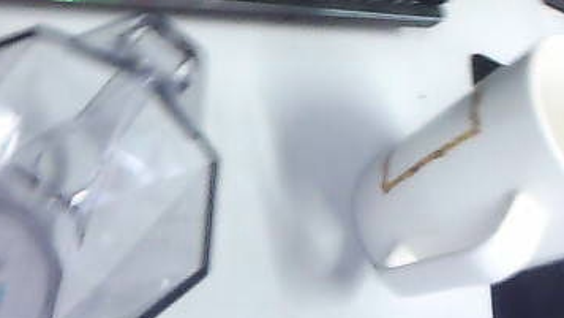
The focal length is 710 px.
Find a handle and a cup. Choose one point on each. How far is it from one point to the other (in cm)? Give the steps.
Handle: pixel (506, 249), depth ≈ 25.2 cm
Cup: pixel (548, 165), depth ≈ 25.7 cm
Gap in the image plane ≈ 3.3 cm
Depth gap = 25.7 − 25.2 = 0.5 cm
Distance = √(gap in the image plane² + depth gap²) = √(3.3² + 0.5²) = 3.3 cm
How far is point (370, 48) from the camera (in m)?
0.417
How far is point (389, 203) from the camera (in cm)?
32.5
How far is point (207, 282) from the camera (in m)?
0.291
